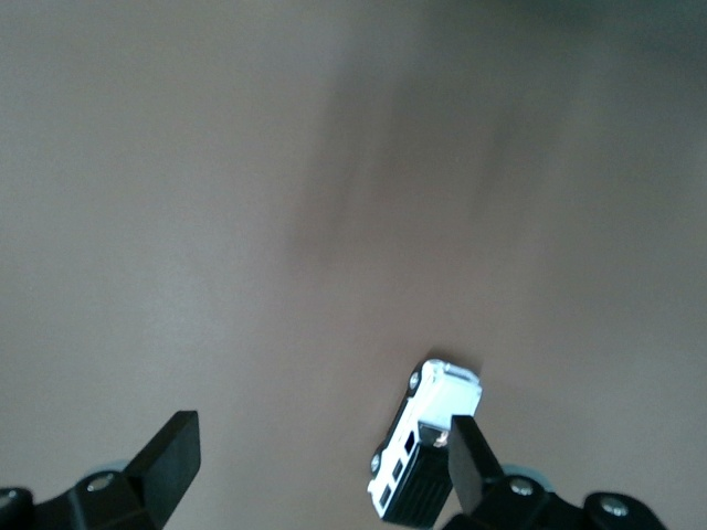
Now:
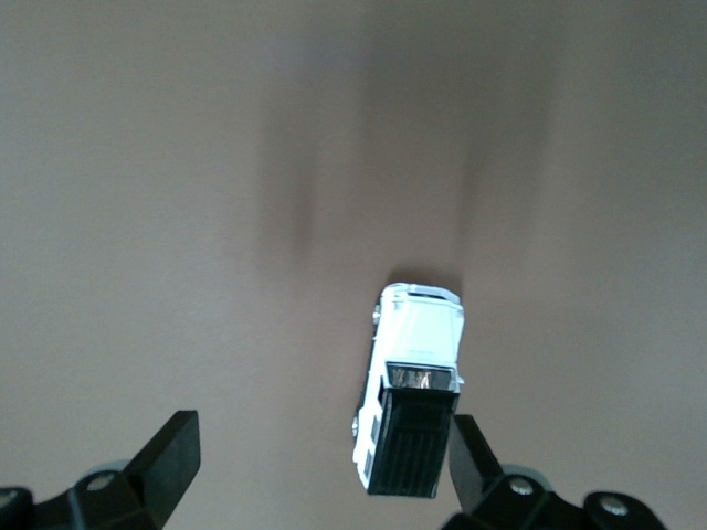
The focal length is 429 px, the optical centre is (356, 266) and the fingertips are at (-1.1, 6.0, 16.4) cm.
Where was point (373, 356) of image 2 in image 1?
[405, 412]
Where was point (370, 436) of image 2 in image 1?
[392, 475]
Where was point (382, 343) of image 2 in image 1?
[416, 405]
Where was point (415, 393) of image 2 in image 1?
[438, 450]
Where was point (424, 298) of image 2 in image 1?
[456, 378]
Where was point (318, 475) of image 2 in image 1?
[335, 496]
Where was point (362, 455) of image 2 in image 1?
[380, 488]
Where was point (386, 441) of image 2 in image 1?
[406, 482]
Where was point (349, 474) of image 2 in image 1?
[364, 500]
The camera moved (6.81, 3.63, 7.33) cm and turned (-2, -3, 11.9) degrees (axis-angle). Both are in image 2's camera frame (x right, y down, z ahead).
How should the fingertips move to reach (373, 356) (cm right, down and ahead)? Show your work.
In image 1: (405, 412)
Lens distortion: small
Without the rotation = (405, 412) rotated by (2, 3, -11.9) degrees = (455, 381)
Parallax in x = 455 - 373 = 82 px
Pixels from centre = 455 - 356 = 99 px
Depth = (focal length × move right - pixels from centre × move ahead) / parallax = (429 × 6.81 - 99 × 7.33) / 82 = (2921.49 - 725.67) / 82 = 2195.82 / 82 = 26.8 cm
Right of the camera = (x - centre x) × depth / focal length = (373 - 356) × 26.8 / 429 = 1.1 cm
Down from the camera = (y - centre y) × depth / focal length = (356 - 266) × 26.8 / 429 = 5.6 cm
From the fingertips = (right, down, depth) - fingertips = (1.1, 5.6, 26.8) - (-1.1, 6.0, 16.4) = (2.2, -0.4, 10.4) cm
Would the fingertips close on that exact spot? no
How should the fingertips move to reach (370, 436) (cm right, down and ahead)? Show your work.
In image 1: (392, 475)
Lens distortion: small
Without the rotation = (392, 475) rotated by (2, 3, -11.9) degrees = (454, 444)
Parallax in x = 454 - 370 = 84 px
Pixels from centre = 454 - 356 = 98 px
Depth = (focal length × move right - pixels from centre × move ahead) / parallax = (429 × 6.81 - 98 × 7.33) / 84 = (2921.49 - 718.34) / 84 = 2203.15 / 84 = 26.2 cm
Right of the camera = (x - centre x) × depth / focal length = (370 - 356) × 26.2 / 429 = 0.9 cm
Down from the camera = (y - centre y) × depth / focal length = (436 - 266) × 26.2 / 429 = 10.4 cm
From the fingertips = (right, down, depth) - fingertips = (0.9, 10.4, 26.2) - (-1.1, 6.0, 16.4) = (2.0, 4.4, 9.8) cm
Would the fingertips close on that exact spot? no
